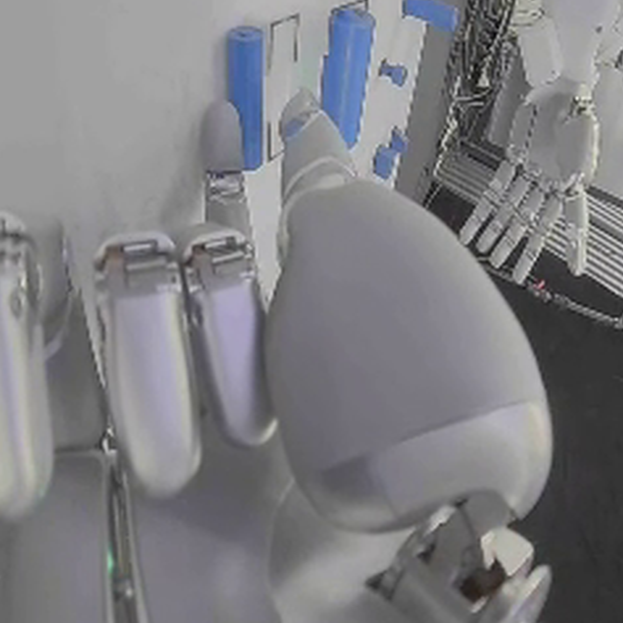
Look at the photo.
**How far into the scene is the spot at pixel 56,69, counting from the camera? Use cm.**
around 7.2 centimetres

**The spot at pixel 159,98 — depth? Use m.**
around 0.106 metres

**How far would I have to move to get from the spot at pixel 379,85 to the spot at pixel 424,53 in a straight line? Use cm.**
around 16.5 centimetres

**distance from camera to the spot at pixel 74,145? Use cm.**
around 8.9 centimetres

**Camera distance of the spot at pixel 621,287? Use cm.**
around 81.2 centimetres

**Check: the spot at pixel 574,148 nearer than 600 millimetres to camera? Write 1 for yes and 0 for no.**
1

